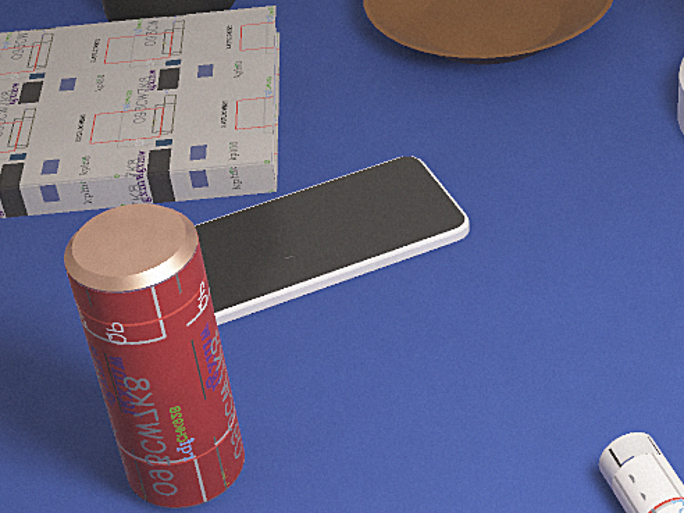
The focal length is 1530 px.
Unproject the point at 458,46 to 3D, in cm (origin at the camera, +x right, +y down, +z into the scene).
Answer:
(7.0, -12.7, 92.4)

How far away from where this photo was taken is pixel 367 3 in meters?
0.93

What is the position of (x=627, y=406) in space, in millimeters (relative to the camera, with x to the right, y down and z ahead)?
(129, 68, 687)

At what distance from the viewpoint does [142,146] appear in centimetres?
84.9

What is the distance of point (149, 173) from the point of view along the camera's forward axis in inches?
32.67

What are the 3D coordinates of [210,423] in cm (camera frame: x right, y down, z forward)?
(-5.5, 7.0, 64.2)

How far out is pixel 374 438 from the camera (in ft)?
2.26

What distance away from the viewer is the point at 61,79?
91.1 centimetres

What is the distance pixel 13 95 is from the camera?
903 mm

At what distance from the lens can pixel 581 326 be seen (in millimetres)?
731

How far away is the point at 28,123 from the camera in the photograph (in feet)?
2.88

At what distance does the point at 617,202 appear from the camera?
80.0 cm
